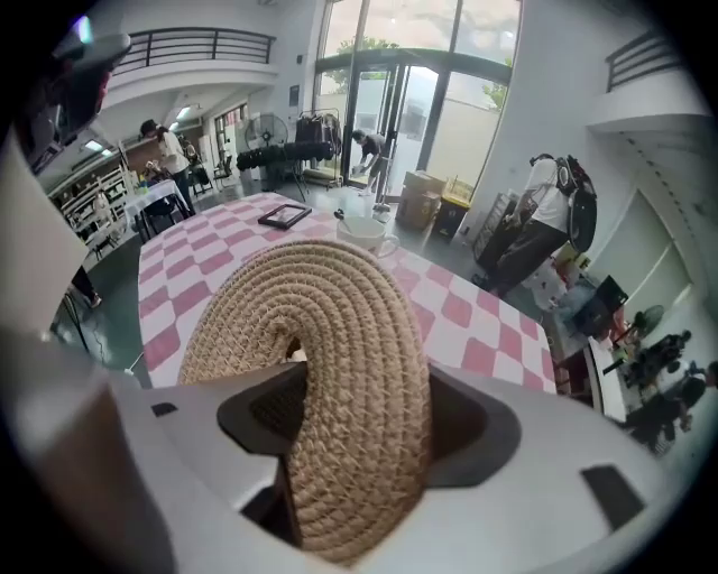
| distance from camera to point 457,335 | 0.27 m. |
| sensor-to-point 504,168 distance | 1.67 m. |
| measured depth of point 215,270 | 0.29 m. |
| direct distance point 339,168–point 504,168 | 3.02 m. |
